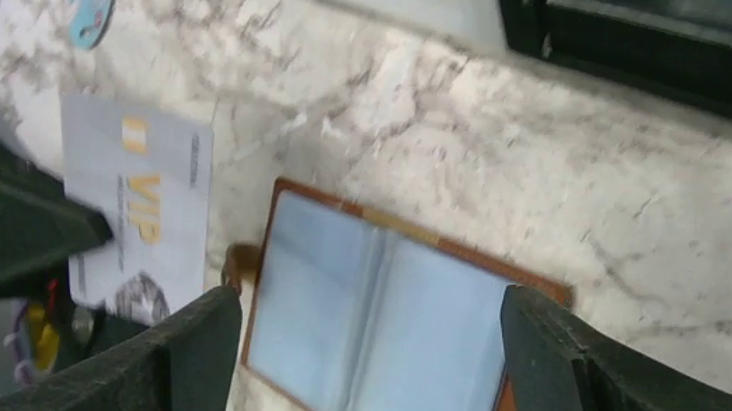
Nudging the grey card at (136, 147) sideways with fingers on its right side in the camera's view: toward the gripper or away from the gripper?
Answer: Away from the gripper.
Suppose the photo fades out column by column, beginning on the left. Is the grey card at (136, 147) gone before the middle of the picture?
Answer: Yes.
